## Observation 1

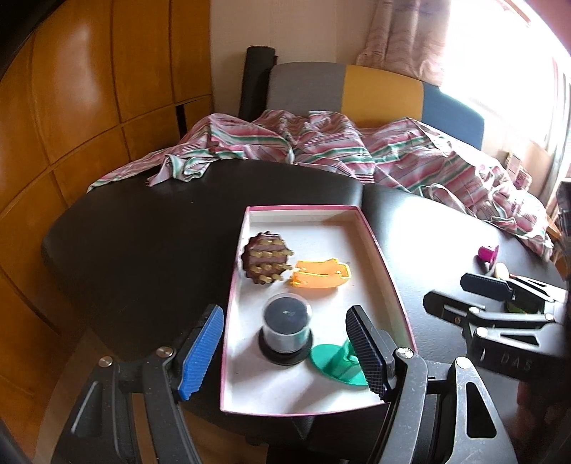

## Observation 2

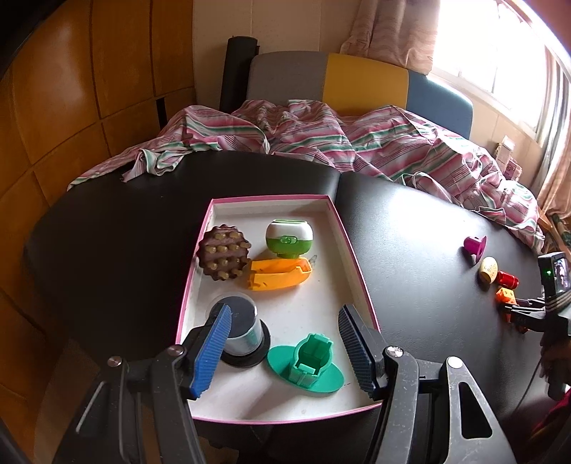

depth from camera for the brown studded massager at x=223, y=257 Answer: Around 0.235 meters
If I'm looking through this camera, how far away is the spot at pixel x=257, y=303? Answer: Around 0.240 meters
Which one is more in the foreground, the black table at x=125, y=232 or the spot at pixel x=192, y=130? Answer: The black table at x=125, y=232
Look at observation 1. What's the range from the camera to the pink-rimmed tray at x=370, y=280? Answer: Around 0.281 meters
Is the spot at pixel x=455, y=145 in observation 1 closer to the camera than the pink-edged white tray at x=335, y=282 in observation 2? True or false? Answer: False
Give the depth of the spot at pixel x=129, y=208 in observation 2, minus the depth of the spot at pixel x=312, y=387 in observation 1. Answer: 0.192 meters
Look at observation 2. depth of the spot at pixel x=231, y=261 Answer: Around 0.242 meters
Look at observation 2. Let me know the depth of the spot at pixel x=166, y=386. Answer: Around 0.054 meters
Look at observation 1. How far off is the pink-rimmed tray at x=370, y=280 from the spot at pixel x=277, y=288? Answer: Around 0.126 meters
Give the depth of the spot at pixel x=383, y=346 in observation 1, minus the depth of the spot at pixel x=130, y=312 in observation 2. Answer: -0.147 meters
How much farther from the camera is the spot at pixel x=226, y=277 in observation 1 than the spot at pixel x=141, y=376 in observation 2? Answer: 0.236 meters
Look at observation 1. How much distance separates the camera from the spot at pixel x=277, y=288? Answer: Around 0.273 meters
